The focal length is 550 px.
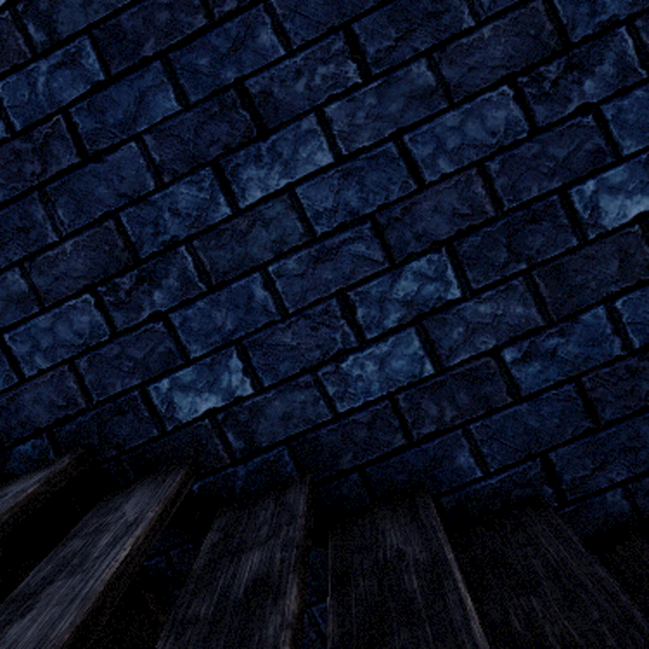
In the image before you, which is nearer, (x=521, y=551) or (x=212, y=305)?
(x=521, y=551)

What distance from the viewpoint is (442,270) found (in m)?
1.80

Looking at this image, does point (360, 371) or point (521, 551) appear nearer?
point (521, 551)

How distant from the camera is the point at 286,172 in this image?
1.77 m

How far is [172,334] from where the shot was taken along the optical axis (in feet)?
6.03

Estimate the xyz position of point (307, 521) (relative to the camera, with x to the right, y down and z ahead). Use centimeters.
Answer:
(-5, 55, 156)

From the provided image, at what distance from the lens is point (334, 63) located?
5.65 feet

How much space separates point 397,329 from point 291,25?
1021mm

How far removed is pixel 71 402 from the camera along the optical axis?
1.88 metres

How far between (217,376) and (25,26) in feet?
4.30

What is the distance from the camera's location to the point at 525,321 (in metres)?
1.81

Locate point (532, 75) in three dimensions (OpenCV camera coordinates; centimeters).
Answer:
(63, -76, 172)

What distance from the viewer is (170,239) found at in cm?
180

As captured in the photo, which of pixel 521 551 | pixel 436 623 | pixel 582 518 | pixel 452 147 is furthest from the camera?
pixel 582 518

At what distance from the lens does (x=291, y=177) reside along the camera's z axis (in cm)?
177

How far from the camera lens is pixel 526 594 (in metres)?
1.47

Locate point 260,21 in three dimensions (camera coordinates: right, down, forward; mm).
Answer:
(-206, -958, 1708)

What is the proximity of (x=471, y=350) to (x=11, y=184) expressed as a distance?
1626mm

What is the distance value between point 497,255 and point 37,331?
1.56 metres

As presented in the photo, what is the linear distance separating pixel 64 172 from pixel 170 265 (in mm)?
472

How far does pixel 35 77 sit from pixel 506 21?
4.95 feet

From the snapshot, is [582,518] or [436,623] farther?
[582,518]

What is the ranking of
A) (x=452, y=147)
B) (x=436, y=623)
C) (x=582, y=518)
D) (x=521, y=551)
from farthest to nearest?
(x=582, y=518), (x=452, y=147), (x=521, y=551), (x=436, y=623)
